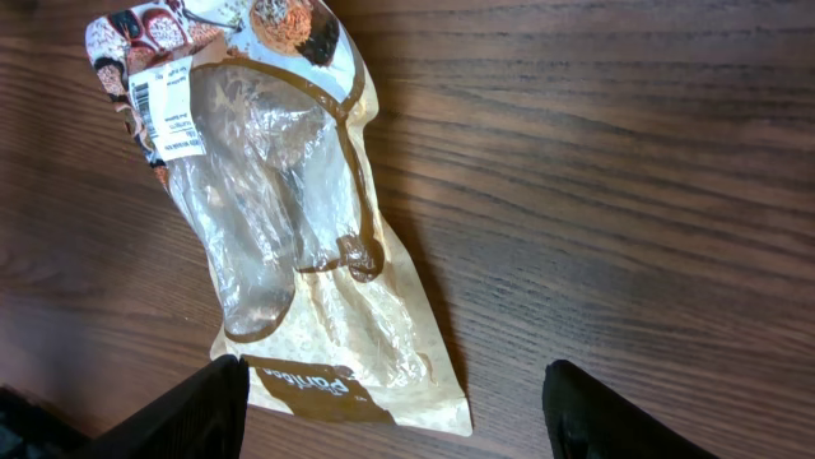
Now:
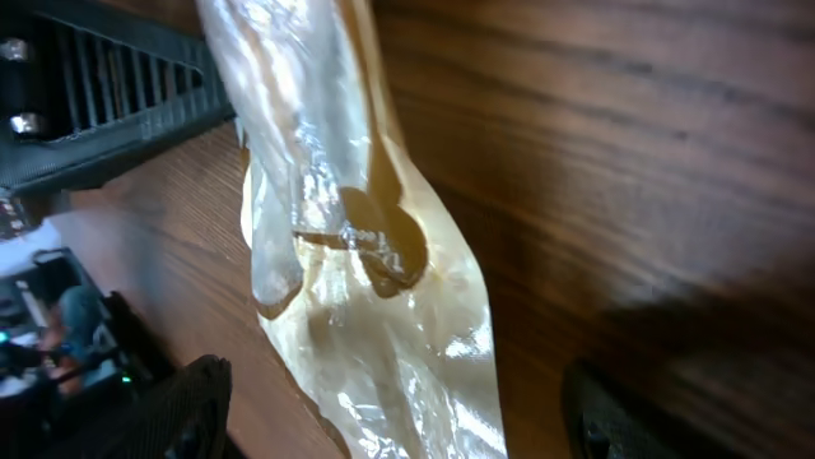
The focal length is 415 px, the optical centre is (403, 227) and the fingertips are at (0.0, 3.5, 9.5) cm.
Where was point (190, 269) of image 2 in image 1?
[136, 337]
